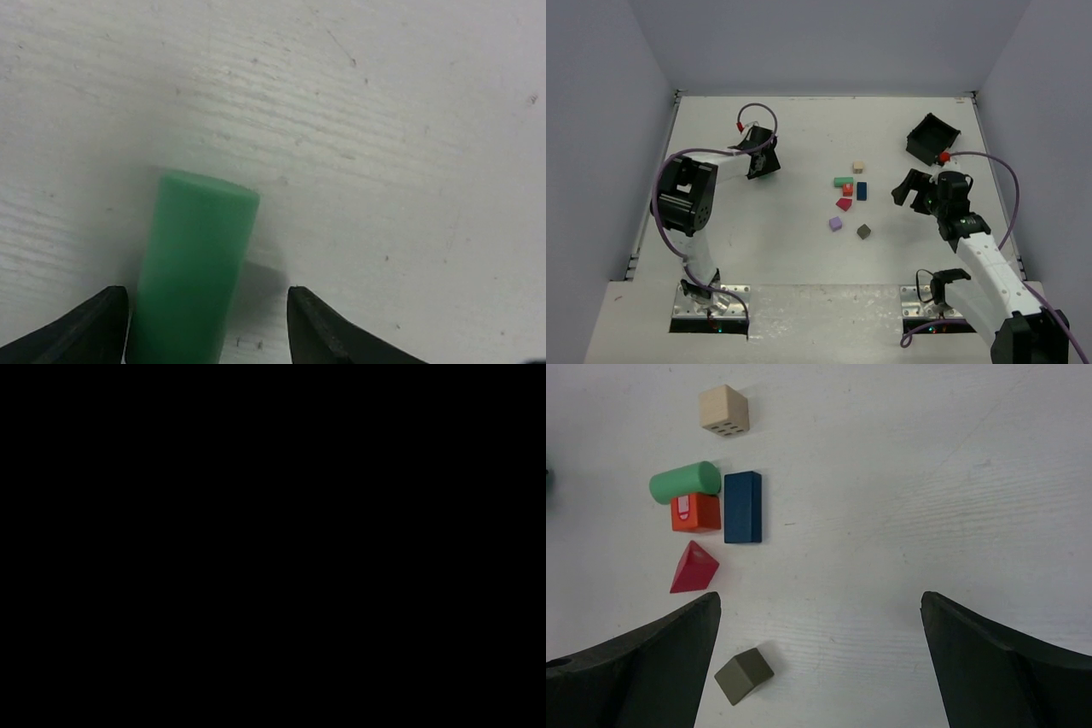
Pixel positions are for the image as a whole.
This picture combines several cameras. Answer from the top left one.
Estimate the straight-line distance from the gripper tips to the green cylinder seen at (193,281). 2.6 cm.
